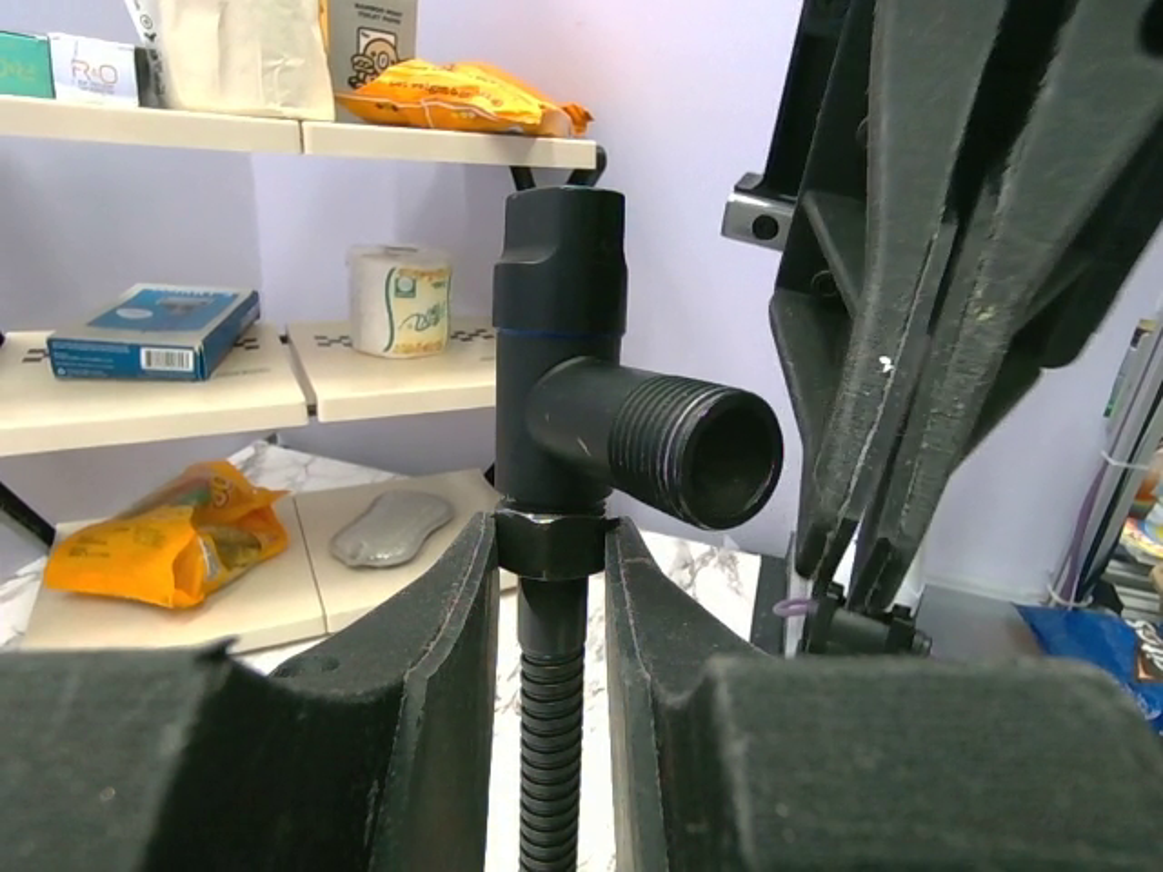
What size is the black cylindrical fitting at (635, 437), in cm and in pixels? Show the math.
Physical size ≈ 4.6 cm
Endpoints: (528, 410), (778, 473)
Size in pixels = sqrt((778 - 528)^2 + (473 - 410)^2) = 258 px
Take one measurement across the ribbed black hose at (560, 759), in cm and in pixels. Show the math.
Physical size ≈ 1.2 cm
Endpoints: (523, 759), (581, 760)
Size in pixels = sqrt((581 - 523)^2 + (760 - 759)^2) = 58 px
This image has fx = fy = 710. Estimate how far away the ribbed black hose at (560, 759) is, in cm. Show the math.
Distance from the camera = focal length * physical size / size in pixels = 710 * 1.2 / 58 = 14.7 cm
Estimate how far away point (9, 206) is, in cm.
66.0
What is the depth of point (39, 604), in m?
0.617
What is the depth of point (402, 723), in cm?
6.2
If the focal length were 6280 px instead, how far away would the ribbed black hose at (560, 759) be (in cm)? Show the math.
Distance from the camera = focal length * physical size / size in pixels = 6280 * 1.2 / 58 = 129.9 cm
